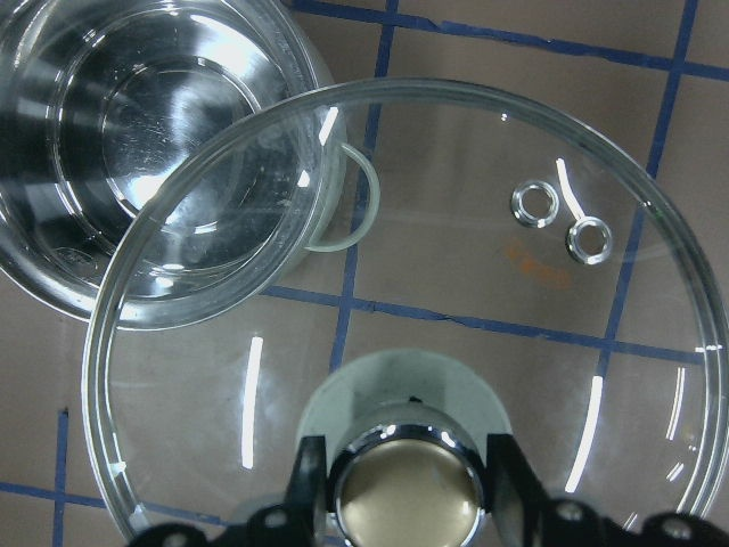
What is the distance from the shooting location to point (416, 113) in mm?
430

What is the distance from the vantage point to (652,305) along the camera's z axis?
45.6 cm

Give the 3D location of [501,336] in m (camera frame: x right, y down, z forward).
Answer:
(0.116, 0.059, 0.468)

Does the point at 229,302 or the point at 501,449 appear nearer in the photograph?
the point at 501,449

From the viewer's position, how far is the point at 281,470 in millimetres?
469

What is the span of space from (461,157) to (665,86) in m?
0.17

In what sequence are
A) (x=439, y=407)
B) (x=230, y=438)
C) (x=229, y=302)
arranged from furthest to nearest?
1. (x=230, y=438)
2. (x=229, y=302)
3. (x=439, y=407)

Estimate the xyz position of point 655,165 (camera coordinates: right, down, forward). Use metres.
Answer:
(0.237, -0.087, 0.438)

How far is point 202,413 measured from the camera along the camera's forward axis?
1.530ft

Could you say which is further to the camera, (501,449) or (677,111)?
(677,111)

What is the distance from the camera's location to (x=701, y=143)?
1.423 feet

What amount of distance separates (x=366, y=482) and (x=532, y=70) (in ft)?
1.27

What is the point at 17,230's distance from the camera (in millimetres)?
351

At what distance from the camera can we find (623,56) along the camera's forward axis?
0.42 m

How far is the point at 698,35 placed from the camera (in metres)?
0.42

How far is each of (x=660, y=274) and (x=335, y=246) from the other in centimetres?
28.3

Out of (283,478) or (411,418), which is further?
(283,478)

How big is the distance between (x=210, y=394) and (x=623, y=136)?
417mm

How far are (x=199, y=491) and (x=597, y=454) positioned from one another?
0.35m

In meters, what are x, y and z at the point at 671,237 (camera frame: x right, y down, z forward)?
(0.114, -0.012, 0.199)

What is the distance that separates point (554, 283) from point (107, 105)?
39.0 centimetres

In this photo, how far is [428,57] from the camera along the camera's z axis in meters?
0.43

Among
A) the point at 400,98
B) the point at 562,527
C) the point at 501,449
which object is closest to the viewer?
the point at 562,527
